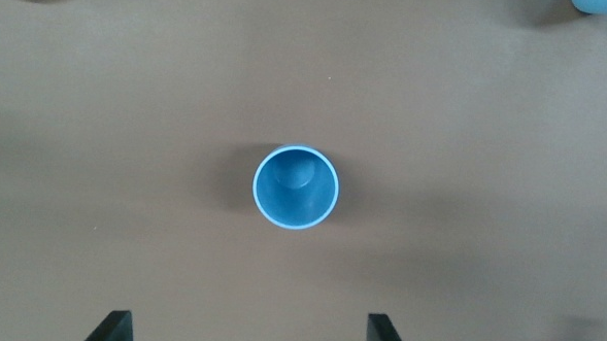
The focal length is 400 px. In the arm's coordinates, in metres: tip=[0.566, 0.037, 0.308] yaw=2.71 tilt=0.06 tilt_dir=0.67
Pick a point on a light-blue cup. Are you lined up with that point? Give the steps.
Light-blue cup: at (296, 181)
Spot straight below the gripper: (274, 188)
Gap right in the picture ~ 0.025 m
Gap up in the picture ~ 0.001 m
Picture right, in the arm's axes = (cos(yaw), sin(yaw)) = (cos(2.71), sin(2.71)) = (-0.908, 0.418)
Picture up, in the arm's axes = (-sin(yaw), cos(yaw)) = (-0.418, -0.908)
Move = gap right * picture right + gap up * picture up = 0.025 * (-0.908, 0.418) + 0.001 * (-0.418, -0.908) = (-0.023, 0.010) m
New position = tip + move = (0.566, 0.037) + (-0.023, 0.010) = (0.543, 0.047) m
Distance to move = sqrt((-0.023)**2 + 0.010**2) = 0.025 m
Lined up (within 0.02 m)? 0.025 >= 0.02, so no
